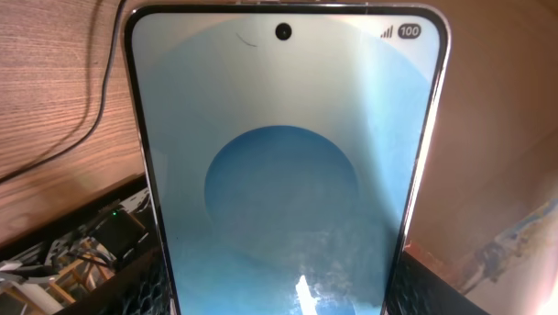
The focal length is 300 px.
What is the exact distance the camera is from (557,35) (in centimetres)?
63.6

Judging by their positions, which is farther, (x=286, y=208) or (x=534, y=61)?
(x=534, y=61)

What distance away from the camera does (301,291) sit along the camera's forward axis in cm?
9.3

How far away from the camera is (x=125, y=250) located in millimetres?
472

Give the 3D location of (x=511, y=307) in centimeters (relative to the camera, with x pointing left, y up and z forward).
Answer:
(-151.8, -97.4, 190.5)

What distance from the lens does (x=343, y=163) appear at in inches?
2.94

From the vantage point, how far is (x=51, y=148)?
0.310 meters

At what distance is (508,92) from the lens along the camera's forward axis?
69.8 centimetres

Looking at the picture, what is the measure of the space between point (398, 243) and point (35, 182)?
390mm

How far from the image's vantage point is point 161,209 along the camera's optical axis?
0.266ft

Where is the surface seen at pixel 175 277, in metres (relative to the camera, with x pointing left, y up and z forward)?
(0.032, -0.037, 0.091)

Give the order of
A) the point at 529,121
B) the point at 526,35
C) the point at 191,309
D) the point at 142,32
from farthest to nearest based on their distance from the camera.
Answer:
1. the point at 529,121
2. the point at 526,35
3. the point at 191,309
4. the point at 142,32

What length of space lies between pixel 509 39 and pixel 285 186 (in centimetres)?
83.1

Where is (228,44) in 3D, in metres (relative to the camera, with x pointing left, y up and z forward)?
(0.011, 0.025, 0.065)

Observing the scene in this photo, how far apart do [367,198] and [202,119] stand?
47 millimetres

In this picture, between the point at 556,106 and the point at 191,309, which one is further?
the point at 556,106

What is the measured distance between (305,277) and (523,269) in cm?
246.4

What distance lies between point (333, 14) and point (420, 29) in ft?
0.062

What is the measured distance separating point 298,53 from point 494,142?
2.843 feet

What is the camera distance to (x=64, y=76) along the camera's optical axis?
259 mm

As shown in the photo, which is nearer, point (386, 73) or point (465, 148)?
point (386, 73)

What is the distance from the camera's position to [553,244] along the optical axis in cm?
172.9

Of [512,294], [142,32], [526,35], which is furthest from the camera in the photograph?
[512,294]
